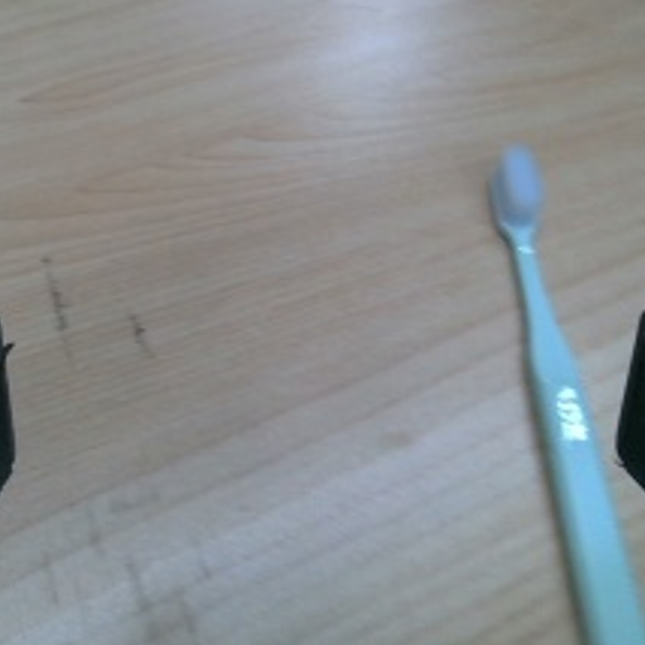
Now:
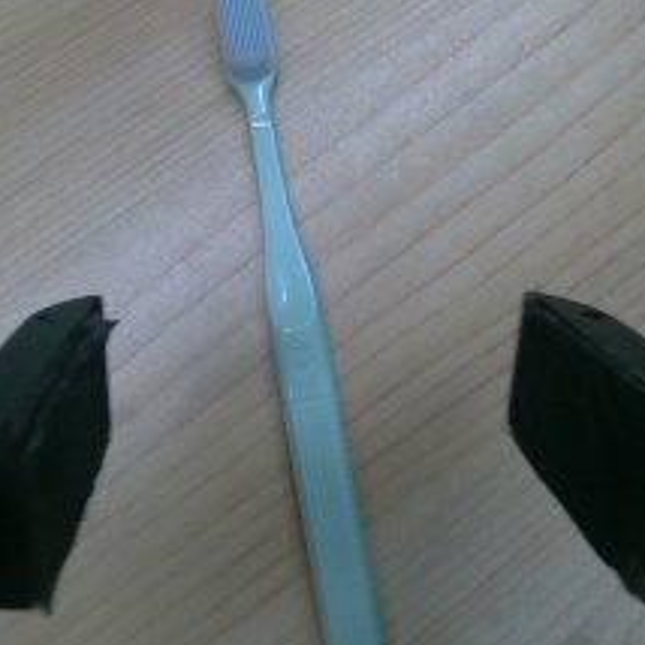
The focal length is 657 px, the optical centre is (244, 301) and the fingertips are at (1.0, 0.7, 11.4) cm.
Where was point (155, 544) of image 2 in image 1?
[419, 560]
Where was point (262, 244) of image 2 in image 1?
[525, 333]
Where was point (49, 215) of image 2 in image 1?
[351, 284]
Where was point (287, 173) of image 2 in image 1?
[548, 289]
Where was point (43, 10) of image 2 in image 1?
[363, 167]
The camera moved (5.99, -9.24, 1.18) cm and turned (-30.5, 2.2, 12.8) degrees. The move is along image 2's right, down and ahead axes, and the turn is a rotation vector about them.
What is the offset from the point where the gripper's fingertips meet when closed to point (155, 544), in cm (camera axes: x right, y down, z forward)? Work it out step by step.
Same point in image 1: (419, 560)
Lens distortion: small
Corrected for the turn = (419, 560) rotated by (30.5, -2.2, -12.8) degrees = (396, 159)
Disparity in y = 159 − 544 = -385 px
Pixels from centre = 159 − 301 = -142 px
Depth = (focal length × move down − pixels from centre × move ahead) ÷ disparity = (657 × (-9.24) − (-142) × 1.18) ÷ (-385) = (-6070.68 − (-167.56)) ÷ (-385) = -5903.12 ÷ (-385) = 15.3 cm
Right of the camera = (x − centre x) × depth ÷ focal length = (155 − 244) × 15.3 ÷ 657 = -2.1 cm
Down from the camera = (y − centre y) × depth ÷ focal length = (544 − 301) × 15.3 ÷ 657 = 5.7 cm
Offset = (right, down, depth) − fingertips = (-2.1, 5.7, 15.3) − (1.0, 0.7, 11.4) = (-3.1, 5.0, 3.9) cm
Between the fingers? no
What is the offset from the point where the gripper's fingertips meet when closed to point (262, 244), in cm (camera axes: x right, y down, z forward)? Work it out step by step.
Same point in image 1: (525, 333)
Lens distortion: small
Corrected for the turn = (525, 333) rotated by (30.5, -2.2, -12.8) degrees = (493, -113)
Disparity in y = -113 − 244 = -357 px
Pixels from centre = -113 − 301 = -414 px
Depth = (focal length × move down − pixels from centre × move ahead) ÷ disparity = (657 × (-9.24) − (-414) × 1.18) ÷ (-357) = (-6070.68 − (-488.52)) ÷ (-357) = -5582.16 ÷ (-357) = 15.6 cm
Right of the camera = (x − centre x) × depth ÷ focal length = (262 − 244) × 15.6 ÷ 657 = 0.4 cm
Down from the camera = (y − centre y) × depth ÷ focal length = (244 − 301) × 15.6 ÷ 657 = -1.4 cm
Offset = (right, down, depth) − fingertips = (0.4, -1.4, 15.6) − (1.0, 0.7, 11.4) = (-0.6, -2.1, 4.2) cm
Between the fingers? no
